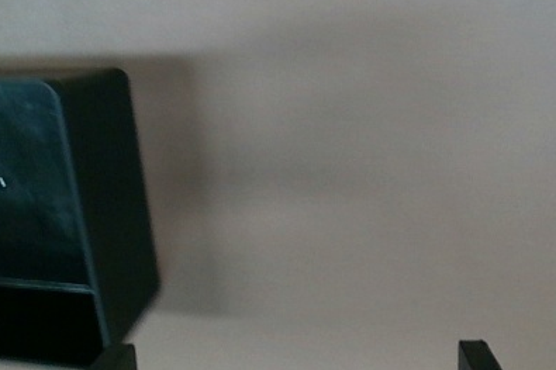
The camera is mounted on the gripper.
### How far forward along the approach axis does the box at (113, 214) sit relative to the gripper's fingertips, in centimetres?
26.4

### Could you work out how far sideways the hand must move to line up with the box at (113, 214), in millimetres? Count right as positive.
-161

